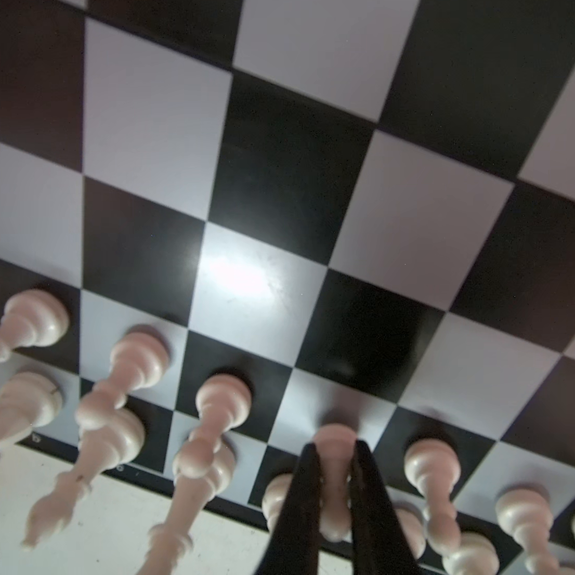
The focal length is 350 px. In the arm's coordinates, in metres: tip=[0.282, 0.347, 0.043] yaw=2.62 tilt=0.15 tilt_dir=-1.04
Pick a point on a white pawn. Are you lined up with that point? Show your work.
White pawn: pixel (334, 438)
Spot straight below the gripper: (333, 422)
Gap right in the picture ≈ 0.002 m
Gap up in the picture ≈ 0.005 m, ignoring height (the point only appears below the landing spot because of the viewpoint)
Picture right, in the arm's axes = (cos(yaw), sin(yaw)) = (cos(2.62), sin(2.62)) = (-0.867, 0.498)
Picture up, in the arm's axes = (-sin(yaw), cos(yaw)) = (-0.498, -0.867)
Move = gap right * picture right + gap up * picture up = 0.002 * (-0.867, 0.498) + 0.005 * (-0.498, -0.867) = (-0.004, -0.003) m
New position = tip + move = (0.282, 0.347) + (-0.004, -0.003) = (0.278, 0.344) m
Distance to move = sqrt((-0.004)^2 + (-0.003)^2) = 0.005 m
Lined up (within 0.02 m)? 0.005 < 0.02, so yes
